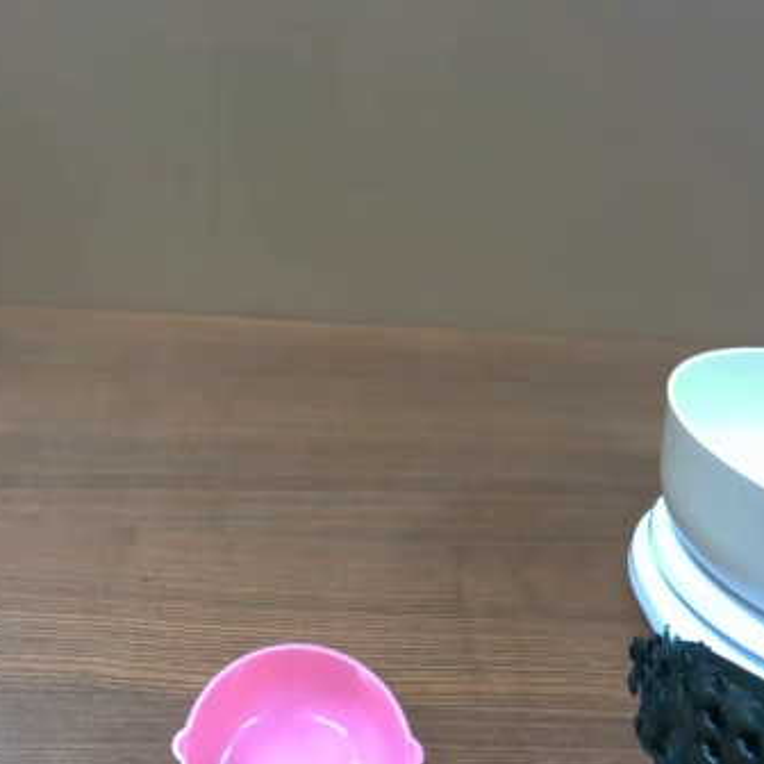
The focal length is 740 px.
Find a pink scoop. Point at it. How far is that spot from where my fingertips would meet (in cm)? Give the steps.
Where the fingertips would meet: pixel (305, 672), depth: about 9.5 cm
Pink scoop: pixel (299, 749), depth: about 26.1 cm
Forward = object depth - fingertip depth = 26.1 - 9.5 = 16.6 cm
Right of the fingertips: about -0.4 cm
Down from the fingertips: about 8.6 cm
Total distance = sqrt(forward^2 + right^2 + down^2) = sqrt(16.6^2 + (-0.4)^2 + 8.6^2) = 18.7 cm
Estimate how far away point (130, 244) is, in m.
0.594
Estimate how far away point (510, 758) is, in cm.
27.5
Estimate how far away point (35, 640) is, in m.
0.309
